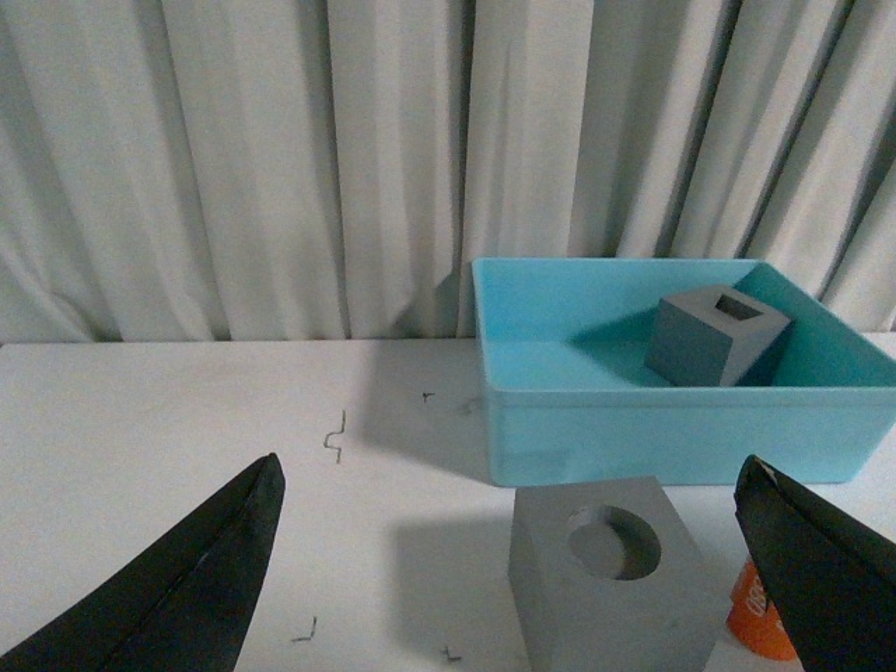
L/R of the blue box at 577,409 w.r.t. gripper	right
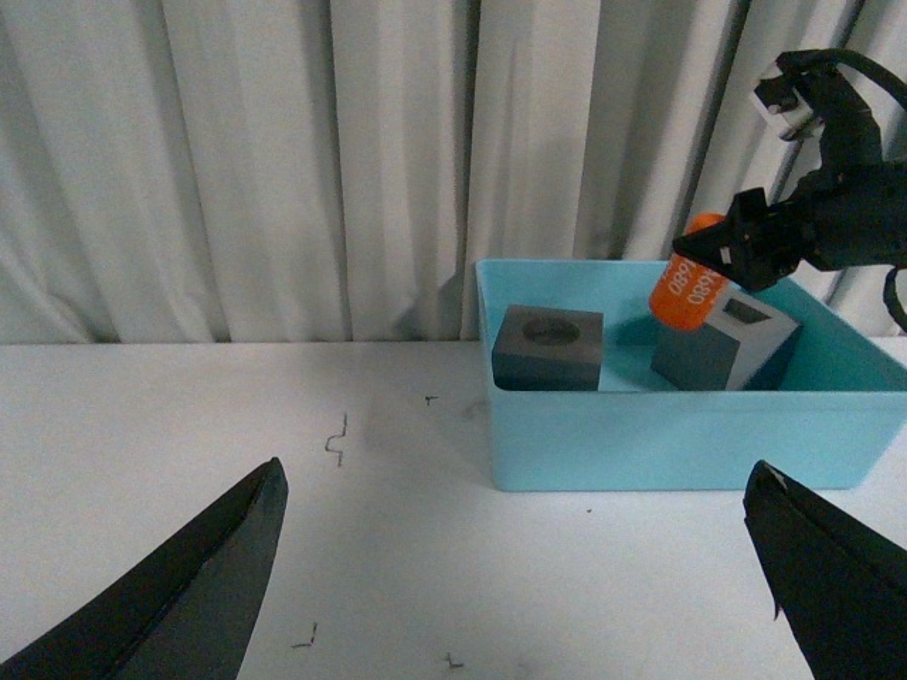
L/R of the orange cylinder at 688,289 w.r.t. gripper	right
